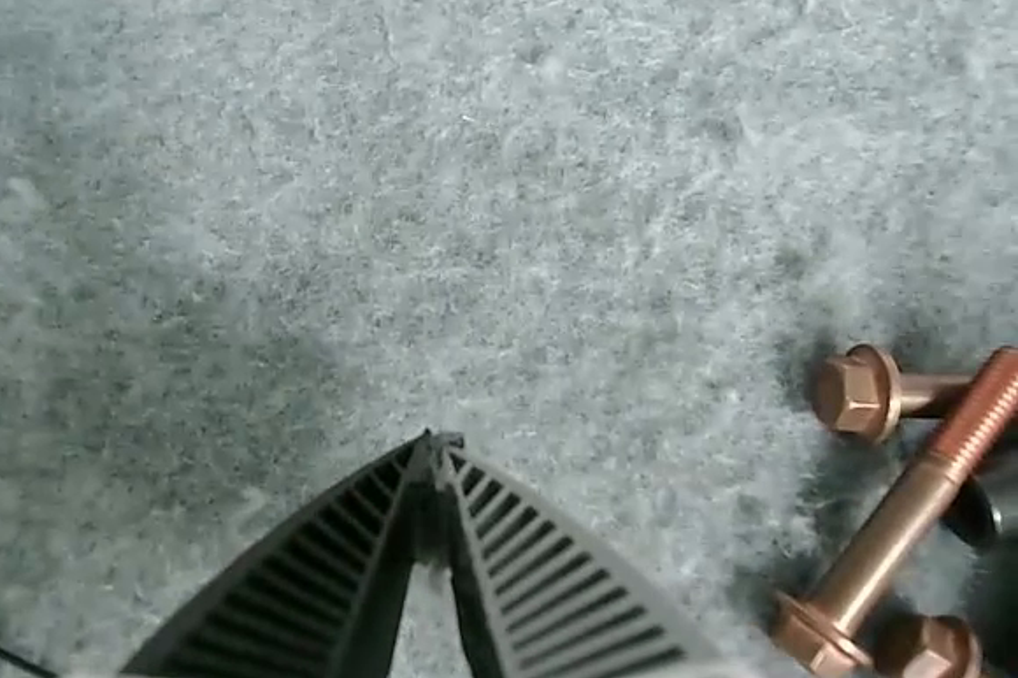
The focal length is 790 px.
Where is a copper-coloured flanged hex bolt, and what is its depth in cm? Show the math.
Position in the image: (860, 399)
Opposite edges: (872, 442), (896, 366)
Apparent size = √((896 - 872)² + (442 - 366)²) = 80 px
Physical size ≈ 1.6 cm
Depth = focal length × physical size / apparent size = 790 × 1.6 / 80 = 15.8 cm
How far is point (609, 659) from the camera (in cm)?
8.3
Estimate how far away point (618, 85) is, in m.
0.19
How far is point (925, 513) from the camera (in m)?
0.15
